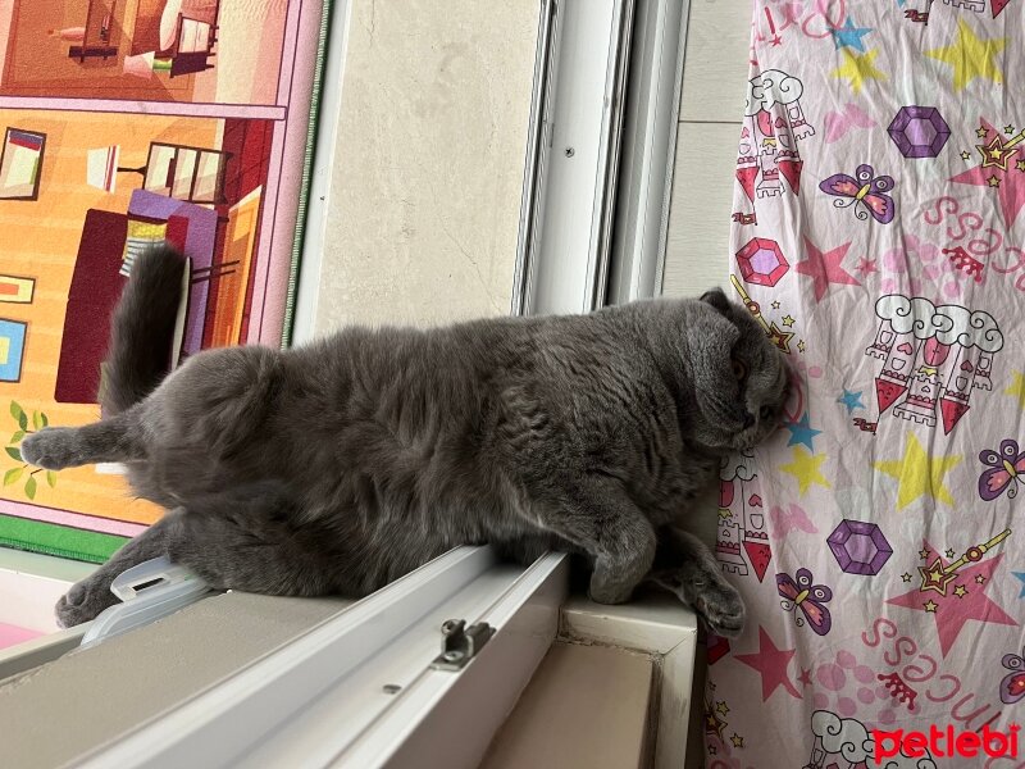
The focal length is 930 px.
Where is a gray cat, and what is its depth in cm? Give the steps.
Position in the image: (427, 444)
Edge pixels: (22, 454), (775, 423)
Apparent size = √((775 - 22)² + (454 - 423)²) = 754 px
Physical size ≈ 52.0 cm
Distance from the camera = focal length · physical size / apparent size = 930 · 52.0 / 754 = 64.1 cm
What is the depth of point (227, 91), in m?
0.846
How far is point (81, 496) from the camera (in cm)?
83.4
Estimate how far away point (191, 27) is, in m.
0.862
